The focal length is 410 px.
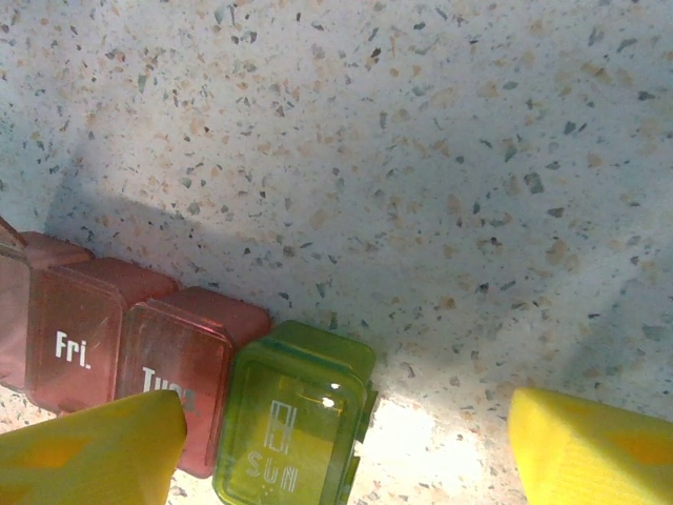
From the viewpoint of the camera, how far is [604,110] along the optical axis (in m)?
0.082

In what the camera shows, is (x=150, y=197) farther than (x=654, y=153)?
Yes

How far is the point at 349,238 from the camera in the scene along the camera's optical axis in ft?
0.328

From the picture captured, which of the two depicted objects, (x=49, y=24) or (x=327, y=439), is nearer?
(x=327, y=439)

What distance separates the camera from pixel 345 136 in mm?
96

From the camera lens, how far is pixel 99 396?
0.100m

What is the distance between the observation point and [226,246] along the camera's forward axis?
10.9 cm

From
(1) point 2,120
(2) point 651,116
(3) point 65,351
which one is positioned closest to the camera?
(2) point 651,116

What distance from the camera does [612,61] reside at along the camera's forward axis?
0.080 meters

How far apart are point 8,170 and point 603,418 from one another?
0.167 m

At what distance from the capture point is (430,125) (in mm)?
91

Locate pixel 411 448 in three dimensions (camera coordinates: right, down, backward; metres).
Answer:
(0.019, 0.049, -0.105)

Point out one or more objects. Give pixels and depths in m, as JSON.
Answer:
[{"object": "containers", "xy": [158, 358], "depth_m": 0.093}]

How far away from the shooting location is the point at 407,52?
9.0 cm

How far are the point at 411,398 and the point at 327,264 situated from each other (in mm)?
39

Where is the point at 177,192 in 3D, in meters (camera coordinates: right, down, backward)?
(-0.043, -0.017, -0.111)

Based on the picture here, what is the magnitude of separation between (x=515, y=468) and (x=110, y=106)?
141mm

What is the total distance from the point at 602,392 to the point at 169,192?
0.117 m
